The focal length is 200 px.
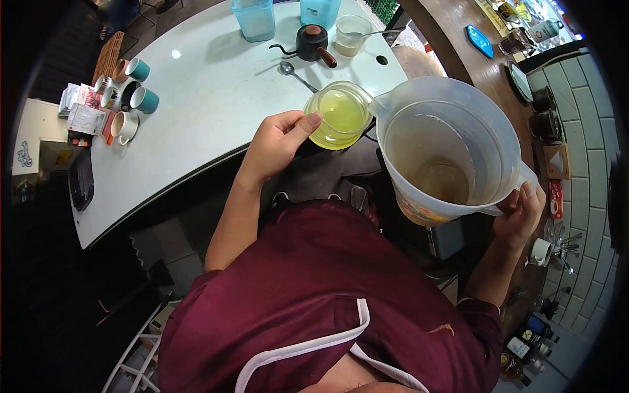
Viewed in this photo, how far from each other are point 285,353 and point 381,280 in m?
0.157

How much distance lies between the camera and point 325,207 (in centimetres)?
43.6

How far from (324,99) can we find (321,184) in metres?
1.077

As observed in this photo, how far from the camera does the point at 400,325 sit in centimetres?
15.8

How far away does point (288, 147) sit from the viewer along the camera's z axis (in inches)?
9.35

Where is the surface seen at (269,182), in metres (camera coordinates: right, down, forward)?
(-0.342, -0.142, 1.412)

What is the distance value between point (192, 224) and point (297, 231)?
1.526 m

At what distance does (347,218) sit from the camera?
386 mm

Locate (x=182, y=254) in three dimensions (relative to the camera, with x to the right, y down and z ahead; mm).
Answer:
(-1185, 456, 1436)

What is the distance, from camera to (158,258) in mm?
1285

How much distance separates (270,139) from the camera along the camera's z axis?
0.235 meters

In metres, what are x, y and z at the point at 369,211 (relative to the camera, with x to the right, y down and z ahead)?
(0.318, 0.056, 1.202)

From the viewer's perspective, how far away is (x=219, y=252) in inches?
11.37

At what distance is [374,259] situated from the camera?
275 mm

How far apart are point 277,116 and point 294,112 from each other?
22 mm

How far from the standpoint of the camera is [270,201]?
1392 millimetres
